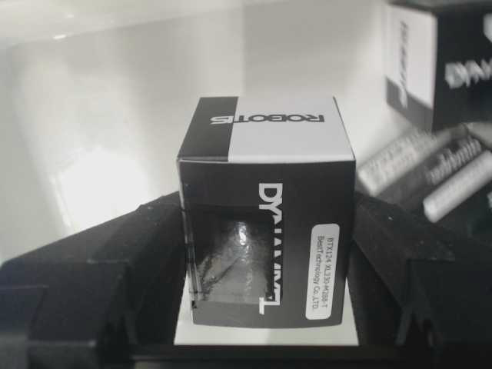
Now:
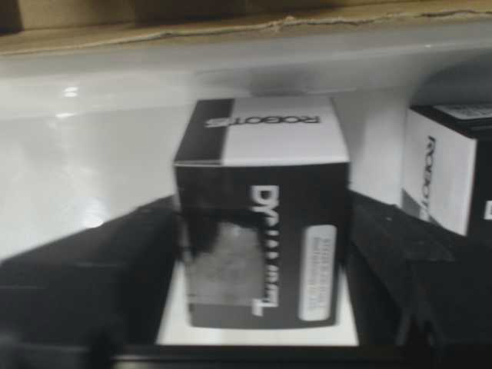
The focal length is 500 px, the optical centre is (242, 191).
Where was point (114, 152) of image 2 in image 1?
[142, 63]
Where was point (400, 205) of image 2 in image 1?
[385, 92]
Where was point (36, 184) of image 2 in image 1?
[80, 95]
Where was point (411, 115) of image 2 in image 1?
[389, 11]
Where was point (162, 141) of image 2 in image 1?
[181, 50]
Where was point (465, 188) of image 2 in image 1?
[431, 61]
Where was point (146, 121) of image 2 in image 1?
[167, 33]
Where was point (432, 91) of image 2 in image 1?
out of view
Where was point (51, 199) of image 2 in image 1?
[93, 107]
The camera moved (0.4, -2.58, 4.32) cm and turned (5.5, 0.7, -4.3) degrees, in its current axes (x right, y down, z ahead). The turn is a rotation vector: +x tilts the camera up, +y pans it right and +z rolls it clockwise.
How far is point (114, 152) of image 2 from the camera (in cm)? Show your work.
Match in image 1: (142, 63)
Lens distortion: small
Corrected for the turn = (142, 63) rotated by (-5.5, -0.7, 4.3) degrees = (146, 106)
Shift in y = 106 − 152 = -46 px
Pixels from centre = 106 − 191 = -85 px
Depth = (focal length × move down − pixels from centre × move ahead) / shift = (500 × (-2.58) − (-85) × 4.32) / (-46) = (-1290 − (-367.2)) / (-46) = -922.8 / (-46) = 20.1 cm
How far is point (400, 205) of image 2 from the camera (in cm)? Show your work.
Match in image 1: (385, 92)
Lens distortion: small
Corrected for the turn = (385, 92) rotated by (-5.5, -0.7, 4.3) degrees = (382, 152)
Shift in y = 152 − 205 = -53 px
Pixels from centre = 152 − 191 = -39 px
Depth = (focal length × move down − pixels from centre × move ahead) / shift = (500 × (-2.58) − (-39) × 4.32) / (-53) = (-1290 − (-168.48)) / (-53) = -1121.52 / (-53) = 21.2 cm
